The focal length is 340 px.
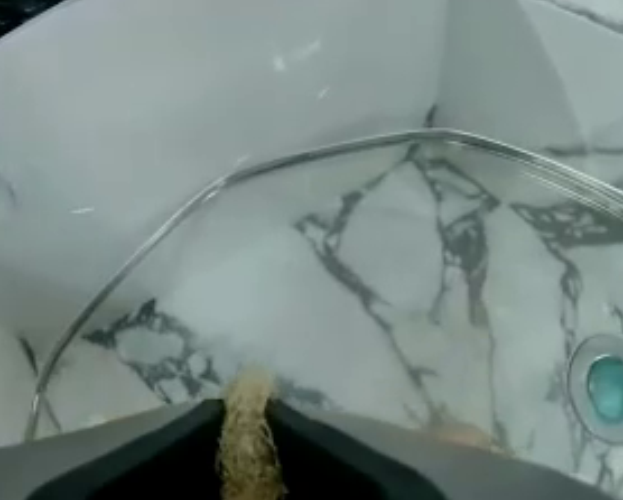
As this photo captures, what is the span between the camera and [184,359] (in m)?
0.175

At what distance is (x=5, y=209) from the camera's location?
0.343 ft

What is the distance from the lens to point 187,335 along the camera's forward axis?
18.3 centimetres

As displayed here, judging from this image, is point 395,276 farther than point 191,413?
Yes

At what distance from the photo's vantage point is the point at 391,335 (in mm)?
180

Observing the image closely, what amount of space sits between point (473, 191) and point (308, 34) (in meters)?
0.158

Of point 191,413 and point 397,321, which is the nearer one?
point 191,413

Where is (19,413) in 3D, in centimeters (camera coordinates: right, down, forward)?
(-14.1, 8.6, 12.1)

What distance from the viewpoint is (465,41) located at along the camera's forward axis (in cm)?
17.7

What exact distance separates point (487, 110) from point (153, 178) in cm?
19.6

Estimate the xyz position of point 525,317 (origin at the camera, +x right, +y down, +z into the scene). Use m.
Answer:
(0.120, 0.037, 0.180)

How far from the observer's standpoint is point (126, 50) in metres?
0.098

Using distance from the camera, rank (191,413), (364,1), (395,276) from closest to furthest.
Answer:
(191,413) < (364,1) < (395,276)

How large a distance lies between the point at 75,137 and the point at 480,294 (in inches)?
8.47

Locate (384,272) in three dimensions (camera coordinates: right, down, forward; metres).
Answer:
(0.043, 0.013, 0.202)

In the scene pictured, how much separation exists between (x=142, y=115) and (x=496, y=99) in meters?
0.192

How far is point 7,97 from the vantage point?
0.081 metres

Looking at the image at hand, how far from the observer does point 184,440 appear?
0.079 metres

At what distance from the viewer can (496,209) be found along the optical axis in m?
0.221

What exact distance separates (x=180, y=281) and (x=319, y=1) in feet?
0.559

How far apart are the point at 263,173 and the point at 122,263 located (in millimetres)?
91

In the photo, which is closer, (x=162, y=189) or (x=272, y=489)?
(x=272, y=489)

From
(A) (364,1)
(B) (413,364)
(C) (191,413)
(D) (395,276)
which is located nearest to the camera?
(C) (191,413)
